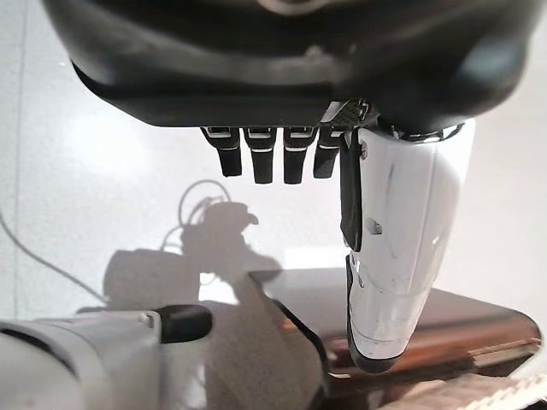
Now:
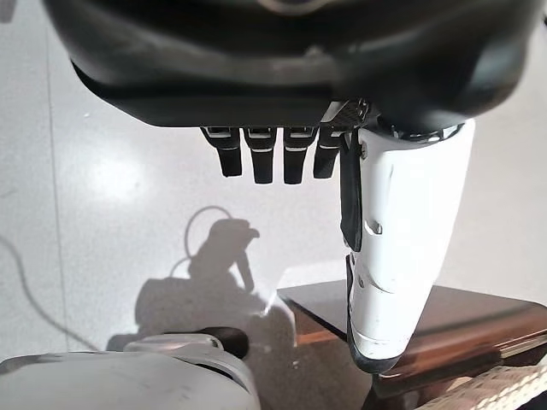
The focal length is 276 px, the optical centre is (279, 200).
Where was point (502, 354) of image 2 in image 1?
[475, 362]
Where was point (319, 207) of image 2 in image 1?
[304, 190]
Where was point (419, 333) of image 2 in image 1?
hidden
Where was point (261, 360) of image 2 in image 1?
[223, 341]
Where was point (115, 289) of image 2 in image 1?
[74, 253]
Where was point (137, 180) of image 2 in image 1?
[109, 140]
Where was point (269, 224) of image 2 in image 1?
[249, 202]
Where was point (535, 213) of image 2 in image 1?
[527, 221]
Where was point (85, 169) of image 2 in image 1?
[52, 121]
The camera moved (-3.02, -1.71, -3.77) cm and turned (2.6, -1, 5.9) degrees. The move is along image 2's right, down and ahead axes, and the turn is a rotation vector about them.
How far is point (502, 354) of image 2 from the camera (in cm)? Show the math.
Same point in image 1: (475, 362)
Lens distortion: small
Corrected for the turn = (475, 362) rotated by (-2.6, 1, -5.9) degrees = (505, 359)
Disparity in y = 359 - 354 = 5 px, too small to triangulate
Estimated depth: about 30.6 cm
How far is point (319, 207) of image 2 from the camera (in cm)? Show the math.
Same point in image 1: (304, 190)
Lens distortion: small
Corrected for the turn = (304, 190) rotated by (-2.6, 1, -5.9) degrees = (308, 200)
Disparity in x = 308 - 319 = -11 px
Pixels from centre = 308 - 279 = 29 px
Depth = (focal length * move right - pixels from centre * move ahead) / disparity = (276 * (-3.02) - 29 * (-3.77)) / (-11) = (-833.52 - (-109.33)) / (-11) = -724.19 / (-11) = 65.8 cm
